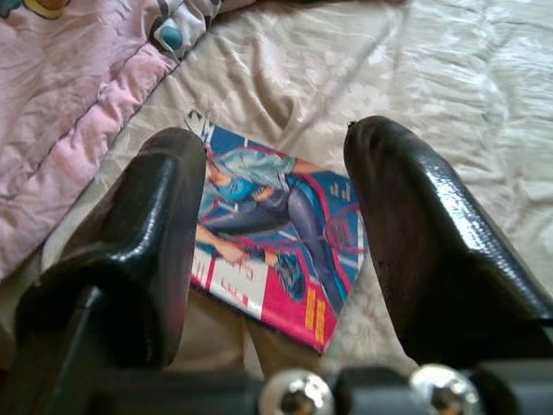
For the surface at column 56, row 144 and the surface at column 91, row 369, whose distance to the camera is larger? the surface at column 56, row 144
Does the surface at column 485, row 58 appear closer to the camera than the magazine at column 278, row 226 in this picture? no
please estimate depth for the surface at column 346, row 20 about 20.3 in
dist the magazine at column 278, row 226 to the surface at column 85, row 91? about 8.9 in
